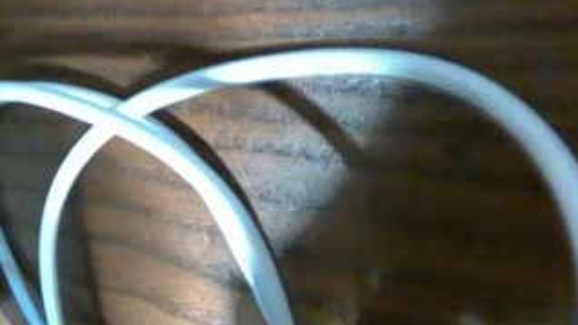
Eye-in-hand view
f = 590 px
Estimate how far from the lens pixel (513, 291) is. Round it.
I'd estimate 0.08 metres.
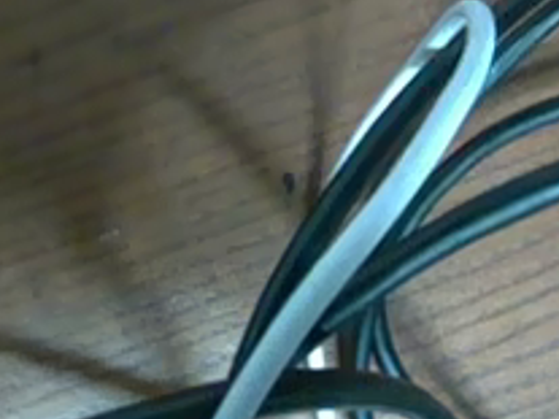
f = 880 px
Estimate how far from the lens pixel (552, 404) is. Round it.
I'd estimate 0.18 metres.
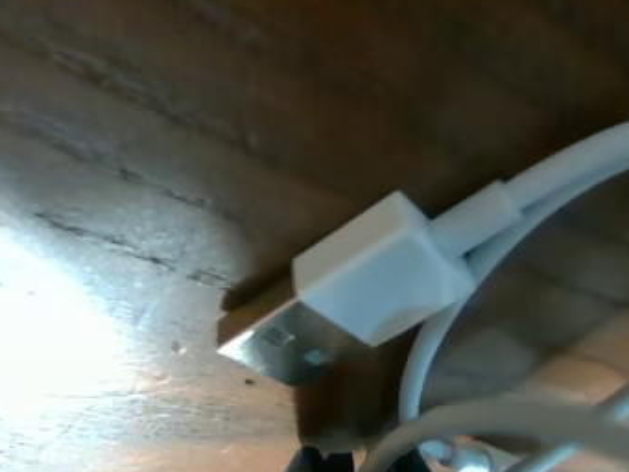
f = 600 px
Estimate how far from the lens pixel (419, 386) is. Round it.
I'd estimate 0.09 metres.
